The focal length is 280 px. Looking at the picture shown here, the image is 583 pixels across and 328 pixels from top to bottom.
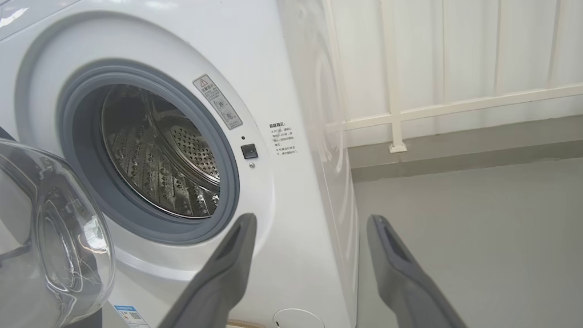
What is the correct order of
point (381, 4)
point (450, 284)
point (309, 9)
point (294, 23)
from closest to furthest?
point (294, 23), point (309, 9), point (450, 284), point (381, 4)

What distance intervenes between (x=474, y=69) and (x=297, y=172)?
98.1 centimetres

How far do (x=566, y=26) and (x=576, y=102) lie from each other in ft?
1.099

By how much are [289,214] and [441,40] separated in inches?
37.28

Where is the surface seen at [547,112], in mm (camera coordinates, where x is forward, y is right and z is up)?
(1079, 1032, 210)

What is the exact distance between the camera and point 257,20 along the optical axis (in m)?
0.318

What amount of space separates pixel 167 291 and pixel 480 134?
1.242 metres

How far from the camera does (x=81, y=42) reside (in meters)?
0.393

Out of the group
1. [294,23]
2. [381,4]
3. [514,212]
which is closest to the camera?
[294,23]

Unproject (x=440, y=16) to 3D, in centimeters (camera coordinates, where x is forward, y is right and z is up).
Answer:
(97.2, 51.8, 51.2)

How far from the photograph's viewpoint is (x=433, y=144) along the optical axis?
1.149 metres

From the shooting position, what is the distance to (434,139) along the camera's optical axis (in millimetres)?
1193

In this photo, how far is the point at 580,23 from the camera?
0.873 metres

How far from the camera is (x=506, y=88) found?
3.334 ft

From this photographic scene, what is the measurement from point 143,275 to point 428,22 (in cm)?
114.7

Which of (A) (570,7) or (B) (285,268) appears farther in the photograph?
(A) (570,7)

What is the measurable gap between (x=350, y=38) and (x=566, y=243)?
89.0 centimetres

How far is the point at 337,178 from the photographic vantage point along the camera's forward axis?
53.4 cm

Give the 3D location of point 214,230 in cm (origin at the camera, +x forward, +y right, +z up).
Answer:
(49.8, -13.6, -11.8)

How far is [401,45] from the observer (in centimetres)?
103.6

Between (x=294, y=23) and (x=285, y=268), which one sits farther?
(x=285, y=268)

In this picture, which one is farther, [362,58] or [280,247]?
[362,58]

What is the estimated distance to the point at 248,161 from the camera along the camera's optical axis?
42.1cm
